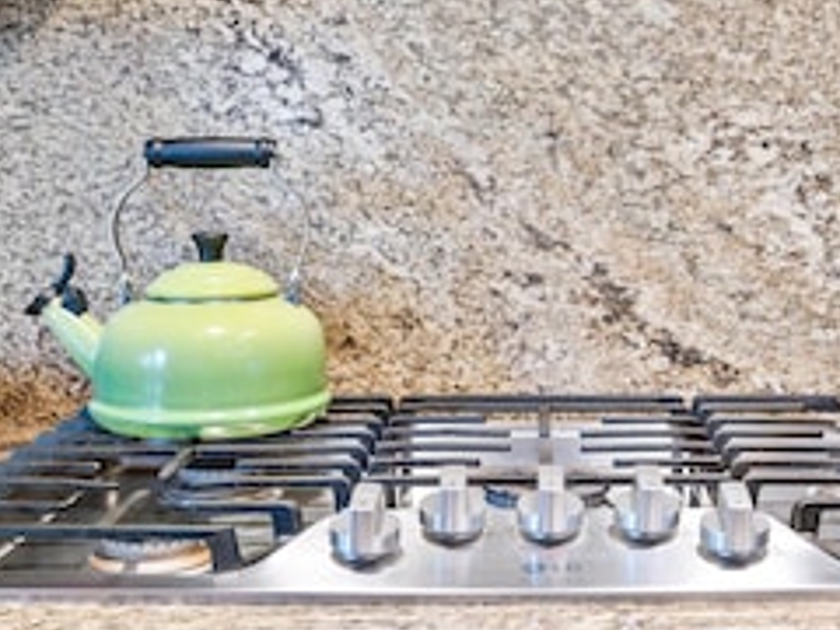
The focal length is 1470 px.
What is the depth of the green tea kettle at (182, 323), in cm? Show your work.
Opposite edges: (25, 312), (314, 312)
Actual size ≈ 27.3 cm
Size in pixels = 314 - 25 = 289 px
Distance = focal length * actual size / size in pixels = 1470 * 27.3 / 289 = 138.9 cm
